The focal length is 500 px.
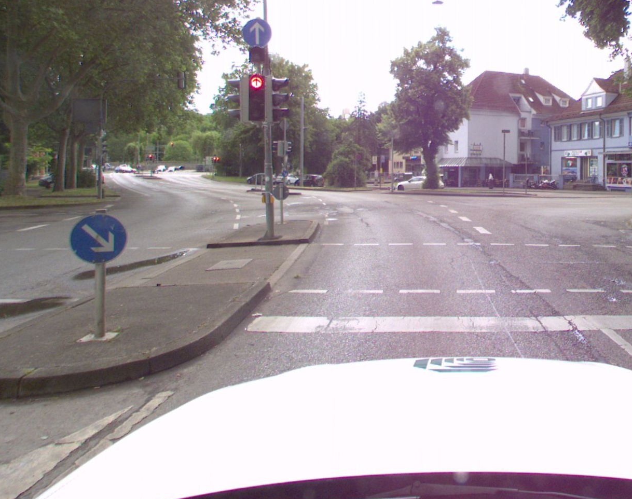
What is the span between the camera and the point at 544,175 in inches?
1779

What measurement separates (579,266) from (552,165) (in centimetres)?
4748

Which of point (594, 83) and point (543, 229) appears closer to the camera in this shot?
point (543, 229)

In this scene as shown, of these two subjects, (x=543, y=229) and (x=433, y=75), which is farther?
(x=433, y=75)

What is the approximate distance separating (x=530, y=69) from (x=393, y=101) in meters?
35.2

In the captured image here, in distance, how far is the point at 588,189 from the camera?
135 feet

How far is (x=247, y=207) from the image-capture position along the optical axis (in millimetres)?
23059

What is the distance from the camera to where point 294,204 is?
24214 millimetres

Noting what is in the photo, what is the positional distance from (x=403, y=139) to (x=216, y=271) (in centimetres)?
3059

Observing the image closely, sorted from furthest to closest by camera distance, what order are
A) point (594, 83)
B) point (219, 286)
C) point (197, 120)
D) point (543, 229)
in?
point (197, 120), point (594, 83), point (543, 229), point (219, 286)

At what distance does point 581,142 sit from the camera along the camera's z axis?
44131 mm

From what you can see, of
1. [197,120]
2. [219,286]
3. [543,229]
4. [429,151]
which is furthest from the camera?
[197,120]

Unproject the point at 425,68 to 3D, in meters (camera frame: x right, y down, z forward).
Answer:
(7.72, -12.70, 34.20)

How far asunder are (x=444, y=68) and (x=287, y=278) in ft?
99.7

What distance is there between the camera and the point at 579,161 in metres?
44.8

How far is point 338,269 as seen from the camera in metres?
7.99

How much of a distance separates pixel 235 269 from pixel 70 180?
133ft

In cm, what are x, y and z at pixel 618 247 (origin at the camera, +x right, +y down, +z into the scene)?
(603, 7, 913)

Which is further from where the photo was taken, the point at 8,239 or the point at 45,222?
the point at 45,222

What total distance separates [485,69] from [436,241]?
55.7 m

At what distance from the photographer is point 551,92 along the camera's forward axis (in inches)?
2233

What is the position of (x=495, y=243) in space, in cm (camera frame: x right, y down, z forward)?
(364, -5, 983)

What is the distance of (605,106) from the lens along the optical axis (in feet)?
134
